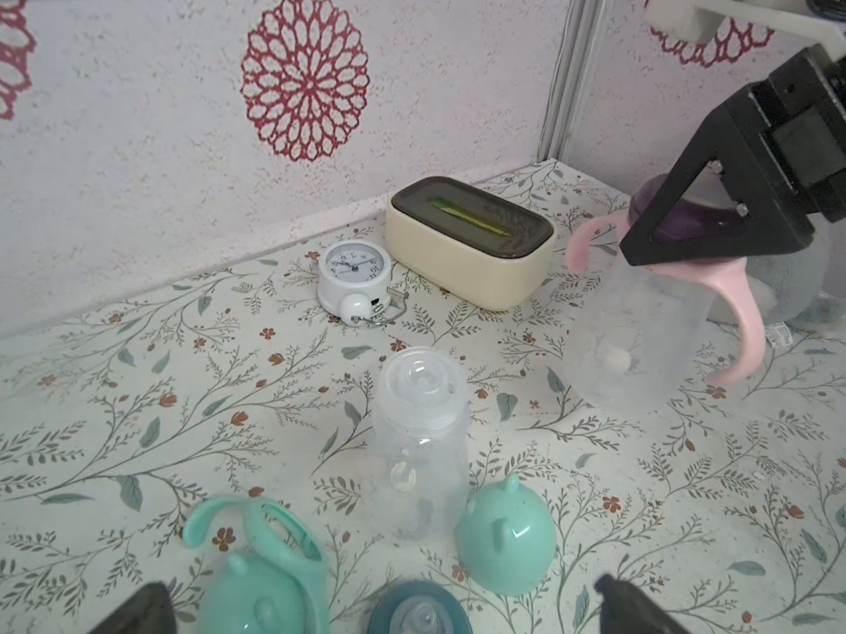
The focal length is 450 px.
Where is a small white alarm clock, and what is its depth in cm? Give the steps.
Location: (356, 264)
Edge pixels: (318, 284), (390, 281)
Apparent size = sqrt((390 - 318)^2 + (284 - 281)^2) = 72 px
True size: about 7.7 cm
Depth = focal length * true size / apparent size = 450 * 7.7 / 72 = 48.1 cm
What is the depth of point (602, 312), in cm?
31.1
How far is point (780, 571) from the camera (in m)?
0.322
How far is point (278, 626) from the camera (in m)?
0.251
